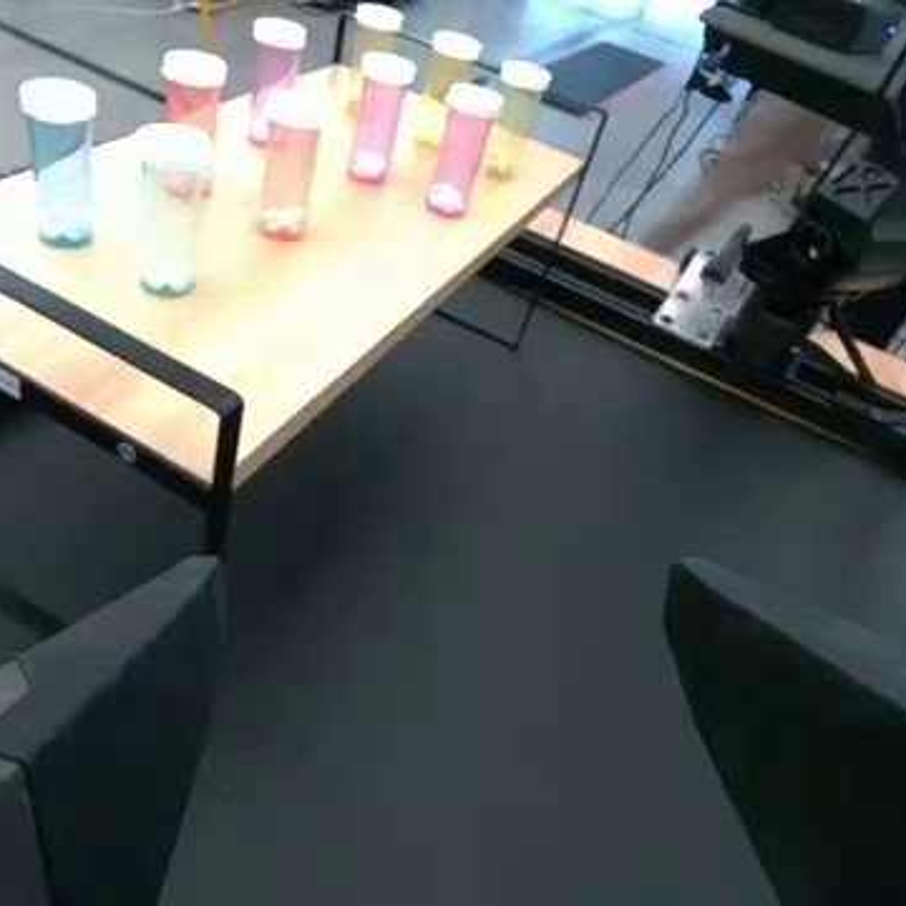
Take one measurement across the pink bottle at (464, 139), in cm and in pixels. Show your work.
Actual size ≈ 6.4 cm
Endpoints: (446, 214), (478, 87)
Size in the image = √((478 − 446)² + (214 − 87)²) = 131 px
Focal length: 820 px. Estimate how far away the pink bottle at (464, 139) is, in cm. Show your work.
Distance from the camera = focal length × actual size / size in the image = 820 × 6.4 / 131 = 40.1 cm
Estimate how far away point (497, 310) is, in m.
0.68
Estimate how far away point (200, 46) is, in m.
3.46
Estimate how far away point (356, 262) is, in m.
0.39
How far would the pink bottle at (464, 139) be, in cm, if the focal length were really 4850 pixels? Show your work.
Distance from the camera = focal length × actual size / size in the image = 4850 × 6.4 / 131 = 236.9 cm
